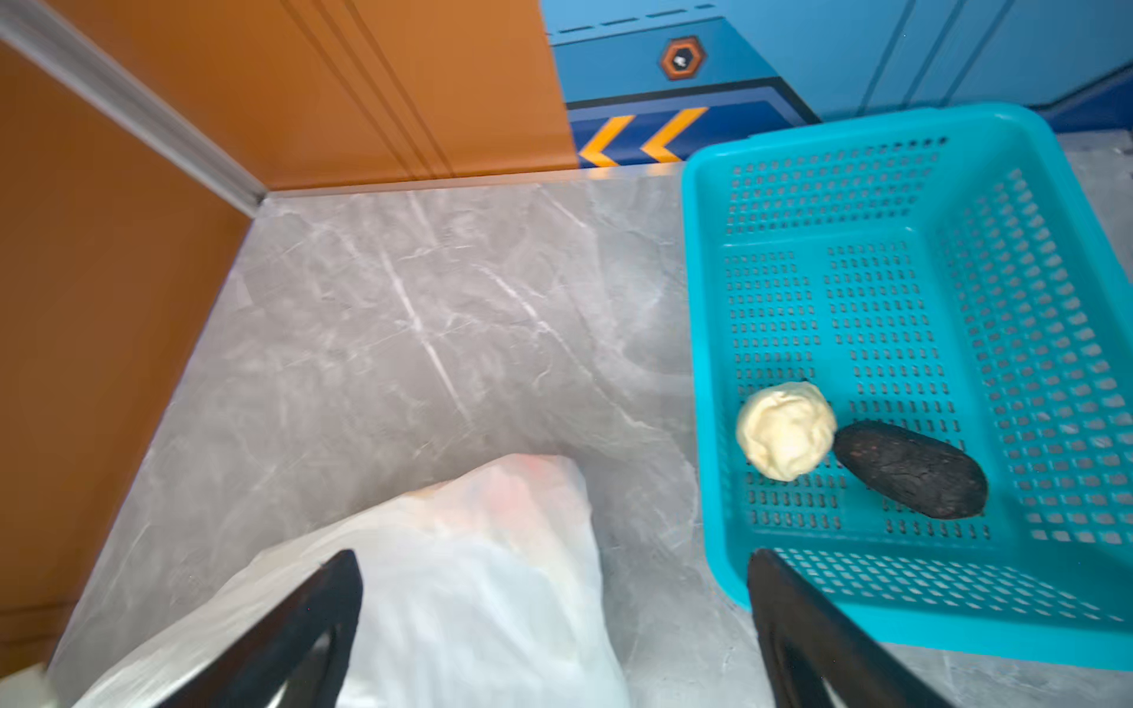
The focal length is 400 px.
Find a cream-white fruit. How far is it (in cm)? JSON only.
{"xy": [787, 429], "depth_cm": 30.5}
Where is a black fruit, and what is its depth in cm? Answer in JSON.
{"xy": [912, 469], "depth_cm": 28.9}
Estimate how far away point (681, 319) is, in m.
0.431
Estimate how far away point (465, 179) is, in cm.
60.0
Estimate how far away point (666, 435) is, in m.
0.394
